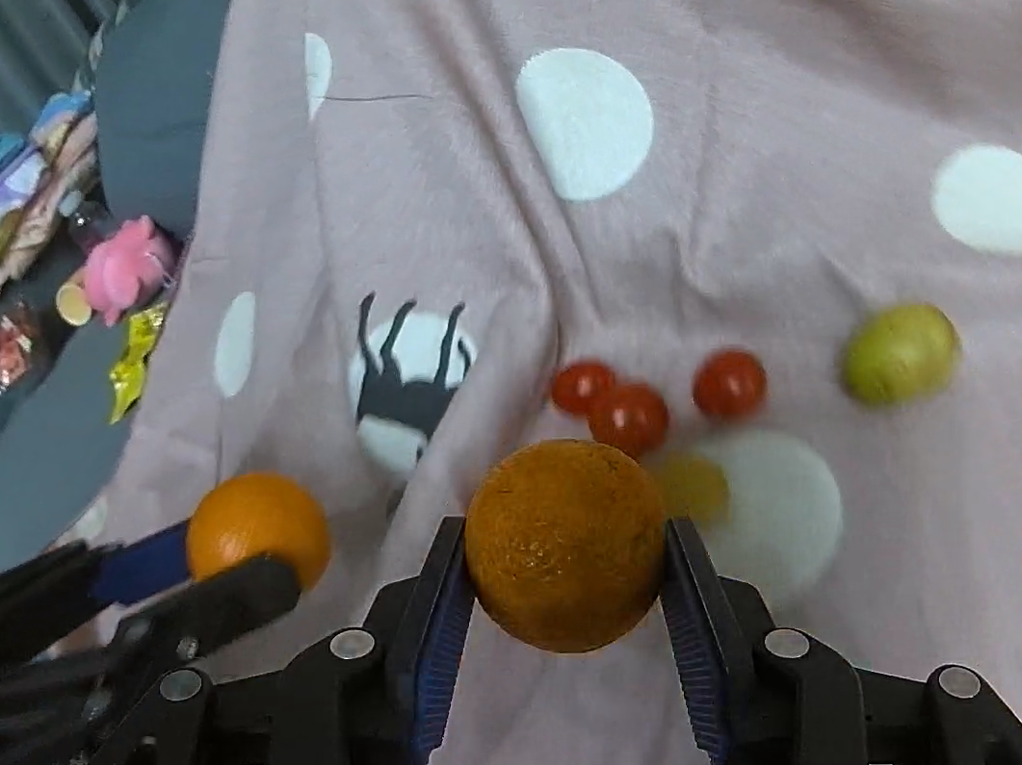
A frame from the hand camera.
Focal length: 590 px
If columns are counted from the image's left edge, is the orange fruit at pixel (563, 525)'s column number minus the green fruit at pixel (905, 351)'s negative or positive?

negative

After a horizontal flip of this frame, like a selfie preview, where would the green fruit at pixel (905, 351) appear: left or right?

left

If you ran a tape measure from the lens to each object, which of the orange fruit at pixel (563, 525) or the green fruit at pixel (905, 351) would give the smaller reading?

the orange fruit

